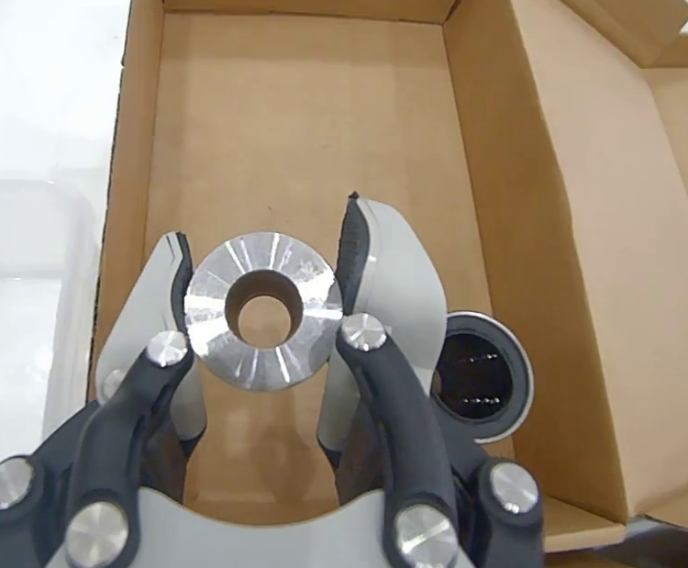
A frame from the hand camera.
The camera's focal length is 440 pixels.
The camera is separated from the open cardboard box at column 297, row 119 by 27.6 cm.
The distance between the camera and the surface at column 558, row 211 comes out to 22.6 cm.
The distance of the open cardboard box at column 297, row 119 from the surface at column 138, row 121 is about 10.2 cm.
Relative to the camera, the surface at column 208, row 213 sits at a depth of 25.0 cm.
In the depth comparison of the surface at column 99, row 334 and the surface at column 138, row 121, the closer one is the surface at column 99, row 334.
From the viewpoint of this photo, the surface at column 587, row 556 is 20.7 cm away.
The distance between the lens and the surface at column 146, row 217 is 23.5 cm.
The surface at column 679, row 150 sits 36.7 cm from the camera.
